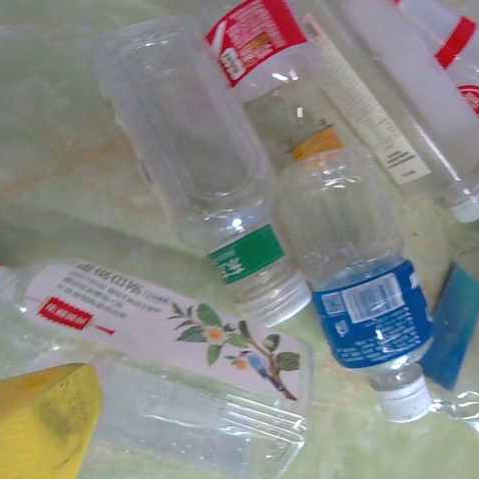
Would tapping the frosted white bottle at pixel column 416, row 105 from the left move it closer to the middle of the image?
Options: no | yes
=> no
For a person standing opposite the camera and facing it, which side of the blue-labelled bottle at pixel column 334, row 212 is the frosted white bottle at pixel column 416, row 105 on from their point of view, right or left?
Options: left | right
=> left
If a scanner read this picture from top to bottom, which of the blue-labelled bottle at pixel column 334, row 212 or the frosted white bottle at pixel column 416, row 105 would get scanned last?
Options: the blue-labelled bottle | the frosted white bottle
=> the blue-labelled bottle
